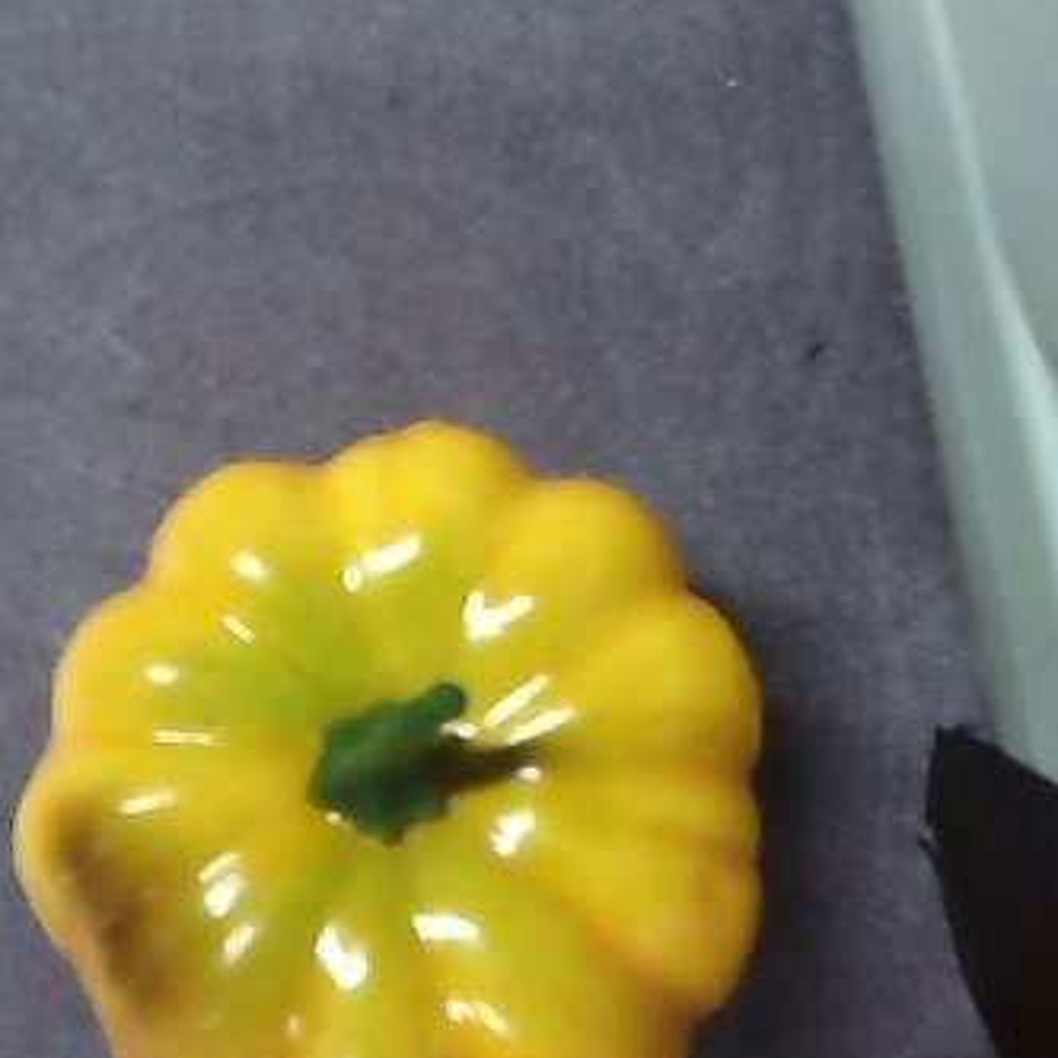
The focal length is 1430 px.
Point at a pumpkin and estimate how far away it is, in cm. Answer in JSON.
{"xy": [393, 795], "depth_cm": 13.3}
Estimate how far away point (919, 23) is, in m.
0.164
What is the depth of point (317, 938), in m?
0.127
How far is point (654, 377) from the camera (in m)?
0.206
